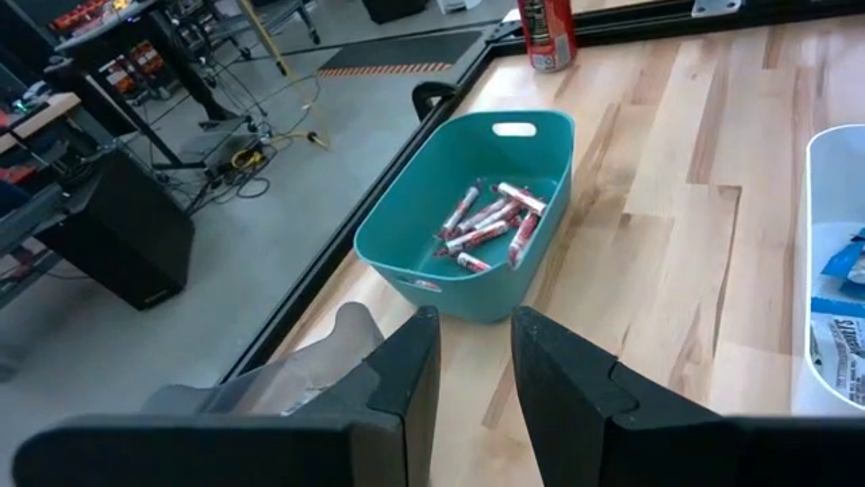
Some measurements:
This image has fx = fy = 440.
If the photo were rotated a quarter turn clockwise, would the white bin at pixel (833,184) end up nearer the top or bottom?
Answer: Bottom
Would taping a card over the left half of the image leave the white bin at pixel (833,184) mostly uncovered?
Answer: Yes
